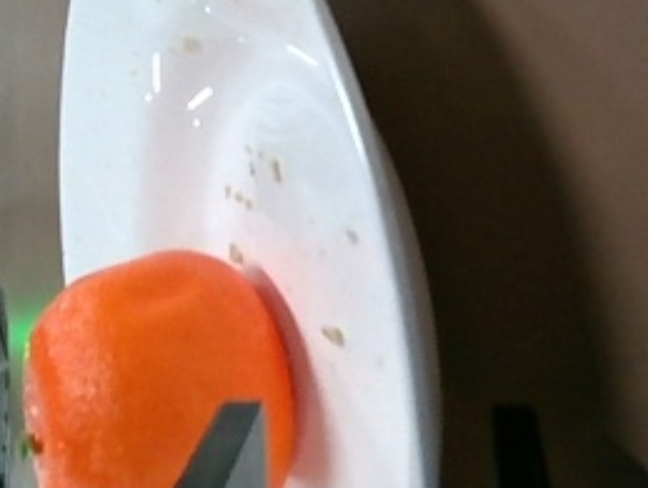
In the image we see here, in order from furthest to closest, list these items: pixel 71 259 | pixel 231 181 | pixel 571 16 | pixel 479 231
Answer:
pixel 71 259 → pixel 231 181 → pixel 479 231 → pixel 571 16

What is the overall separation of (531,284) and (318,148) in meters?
0.063

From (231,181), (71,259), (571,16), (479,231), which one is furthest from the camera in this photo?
(71,259)

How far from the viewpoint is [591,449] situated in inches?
6.01

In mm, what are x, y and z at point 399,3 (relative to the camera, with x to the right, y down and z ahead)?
(15, -47, 184)

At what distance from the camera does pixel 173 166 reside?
279mm

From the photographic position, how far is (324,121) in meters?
0.199

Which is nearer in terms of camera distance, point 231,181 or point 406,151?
point 406,151

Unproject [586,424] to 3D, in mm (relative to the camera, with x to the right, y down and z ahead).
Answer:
(41, 28, 152)

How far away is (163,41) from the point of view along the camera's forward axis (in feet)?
0.840

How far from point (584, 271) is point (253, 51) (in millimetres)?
108

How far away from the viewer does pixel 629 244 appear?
0.138 meters

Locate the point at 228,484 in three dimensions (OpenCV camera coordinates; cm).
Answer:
(-1.3, 3.3, 14.6)

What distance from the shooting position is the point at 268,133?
0.756ft

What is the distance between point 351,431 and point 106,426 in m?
0.052

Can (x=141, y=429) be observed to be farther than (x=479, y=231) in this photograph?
Yes

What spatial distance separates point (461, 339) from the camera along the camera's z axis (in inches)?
7.12

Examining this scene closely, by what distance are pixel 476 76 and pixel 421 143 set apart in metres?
0.023

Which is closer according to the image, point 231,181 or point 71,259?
point 231,181

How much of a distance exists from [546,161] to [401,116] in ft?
0.144

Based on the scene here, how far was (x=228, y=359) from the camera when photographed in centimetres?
22.4

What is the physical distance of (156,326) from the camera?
224 millimetres

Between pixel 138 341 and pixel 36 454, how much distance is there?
0.129 ft
